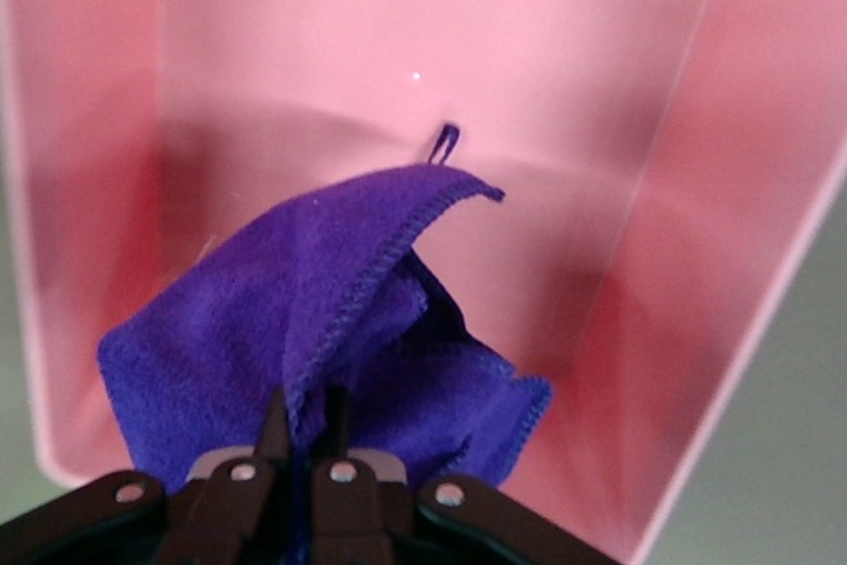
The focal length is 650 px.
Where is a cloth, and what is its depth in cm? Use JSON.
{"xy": [315, 295], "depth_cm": 14.9}
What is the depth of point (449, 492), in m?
0.109
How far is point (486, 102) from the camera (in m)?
0.283
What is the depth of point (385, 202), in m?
0.165
